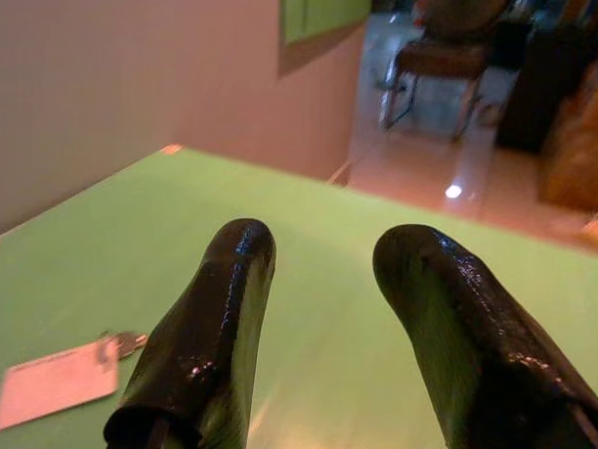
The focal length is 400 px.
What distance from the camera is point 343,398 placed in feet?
0.94

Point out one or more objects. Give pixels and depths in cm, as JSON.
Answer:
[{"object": "tag", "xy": [54, 381], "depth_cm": 28.3}]

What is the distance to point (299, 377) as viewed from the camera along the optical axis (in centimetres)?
29.9

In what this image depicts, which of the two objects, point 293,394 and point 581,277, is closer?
point 293,394

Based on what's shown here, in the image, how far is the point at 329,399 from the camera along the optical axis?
0.29m

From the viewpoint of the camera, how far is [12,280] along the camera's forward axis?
14.56 inches

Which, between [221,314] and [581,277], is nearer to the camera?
[221,314]

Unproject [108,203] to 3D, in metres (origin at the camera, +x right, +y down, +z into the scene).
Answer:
(-0.231, -0.025, 0.481)

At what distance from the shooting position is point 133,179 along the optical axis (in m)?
0.53

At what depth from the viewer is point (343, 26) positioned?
1.02 metres

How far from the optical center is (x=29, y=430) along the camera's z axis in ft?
0.85

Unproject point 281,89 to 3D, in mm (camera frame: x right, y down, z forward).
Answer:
(-38, -296, 865)

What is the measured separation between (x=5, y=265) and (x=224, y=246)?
0.41 m

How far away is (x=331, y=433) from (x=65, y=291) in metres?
0.26

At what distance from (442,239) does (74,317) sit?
0.34 m

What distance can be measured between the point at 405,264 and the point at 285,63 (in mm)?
839

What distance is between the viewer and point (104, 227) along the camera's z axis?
1.451ft

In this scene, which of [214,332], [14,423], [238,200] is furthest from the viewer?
[238,200]
